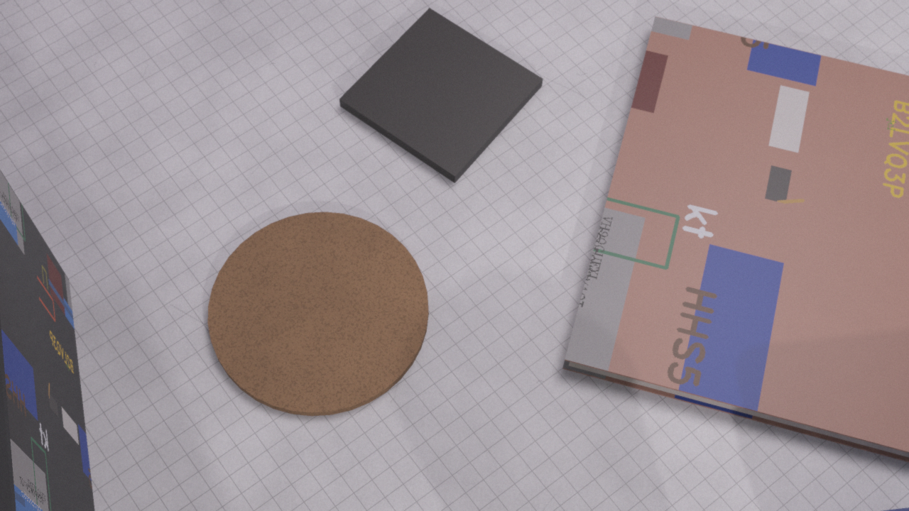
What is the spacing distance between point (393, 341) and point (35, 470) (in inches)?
5.73

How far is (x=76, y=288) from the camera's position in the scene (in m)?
0.47

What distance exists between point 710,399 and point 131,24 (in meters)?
0.30

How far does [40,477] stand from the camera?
0.36m

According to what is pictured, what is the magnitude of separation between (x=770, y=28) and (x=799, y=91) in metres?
0.04

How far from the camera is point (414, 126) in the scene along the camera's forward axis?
1.644ft

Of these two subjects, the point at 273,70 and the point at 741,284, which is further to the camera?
the point at 273,70

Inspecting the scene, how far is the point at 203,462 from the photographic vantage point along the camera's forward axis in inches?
17.30

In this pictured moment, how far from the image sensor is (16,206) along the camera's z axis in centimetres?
40.9

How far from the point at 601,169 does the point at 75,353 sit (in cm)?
22.3

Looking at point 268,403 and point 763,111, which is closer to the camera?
point 268,403

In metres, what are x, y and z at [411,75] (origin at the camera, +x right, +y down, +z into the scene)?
(-0.018, -0.077, 0.513)

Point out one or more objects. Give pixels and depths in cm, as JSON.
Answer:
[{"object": "coaster", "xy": [318, 314], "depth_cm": 46.3}]

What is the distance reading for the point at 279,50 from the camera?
525mm

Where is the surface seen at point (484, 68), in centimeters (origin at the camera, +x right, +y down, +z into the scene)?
(1.3, -8.1, 51.5)

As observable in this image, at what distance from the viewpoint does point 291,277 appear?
470 millimetres

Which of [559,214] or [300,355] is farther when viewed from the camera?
[559,214]

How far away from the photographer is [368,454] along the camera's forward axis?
0.44m
